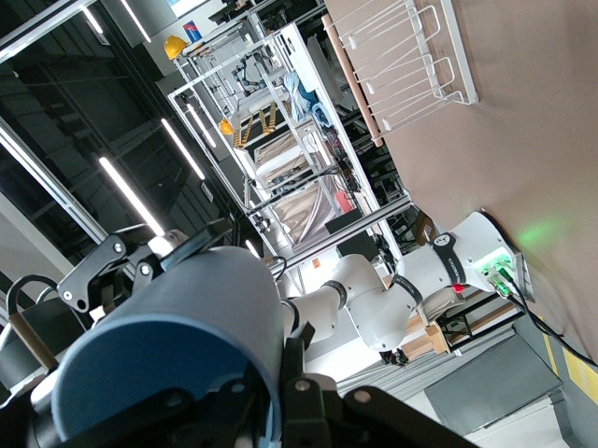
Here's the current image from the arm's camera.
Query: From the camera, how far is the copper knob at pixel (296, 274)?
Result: Not visible
